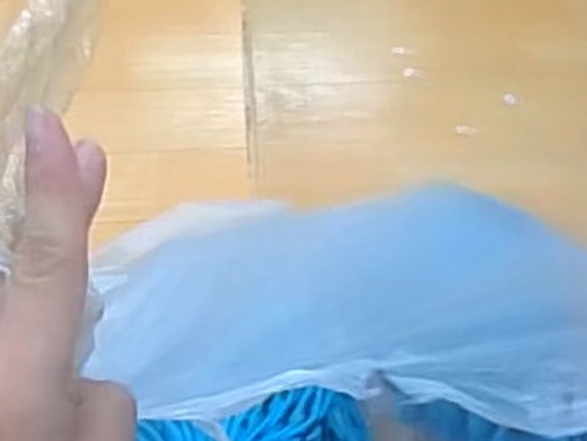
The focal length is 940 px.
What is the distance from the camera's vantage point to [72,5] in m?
0.308

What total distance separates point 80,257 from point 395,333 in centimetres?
21.3

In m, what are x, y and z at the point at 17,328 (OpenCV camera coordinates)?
(-0.069, 0.027, 0.254)

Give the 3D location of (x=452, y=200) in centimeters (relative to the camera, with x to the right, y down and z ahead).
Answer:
(11.2, -1.4, 65.3)

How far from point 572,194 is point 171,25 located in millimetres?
448

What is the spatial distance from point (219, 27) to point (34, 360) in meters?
0.778

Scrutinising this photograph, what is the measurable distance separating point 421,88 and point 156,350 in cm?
62.0

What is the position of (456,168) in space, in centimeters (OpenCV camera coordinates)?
(15.6, -5.0, 88.8)

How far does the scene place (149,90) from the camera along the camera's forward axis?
0.935 meters

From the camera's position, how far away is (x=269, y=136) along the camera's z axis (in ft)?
2.953

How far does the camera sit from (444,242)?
55.6 centimetres

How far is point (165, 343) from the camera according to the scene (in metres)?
0.383

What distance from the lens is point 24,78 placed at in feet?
0.976

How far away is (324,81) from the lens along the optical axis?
0.941 m

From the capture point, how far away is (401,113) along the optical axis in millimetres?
919

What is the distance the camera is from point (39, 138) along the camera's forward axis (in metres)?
0.270
